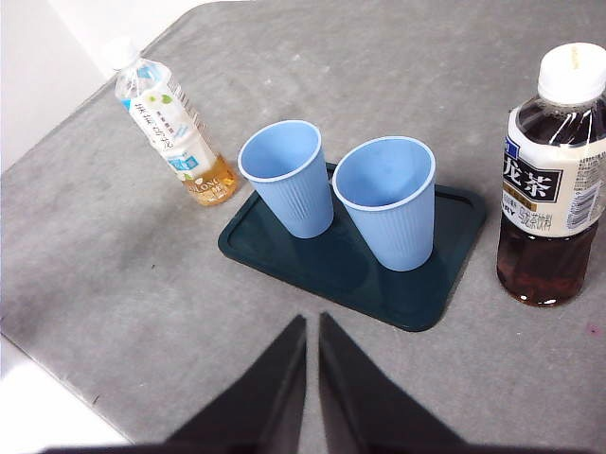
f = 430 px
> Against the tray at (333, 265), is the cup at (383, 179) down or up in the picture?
up
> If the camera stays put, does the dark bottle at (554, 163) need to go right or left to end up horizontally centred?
left
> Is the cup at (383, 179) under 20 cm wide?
yes
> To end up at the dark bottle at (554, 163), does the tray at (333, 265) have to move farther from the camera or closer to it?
closer
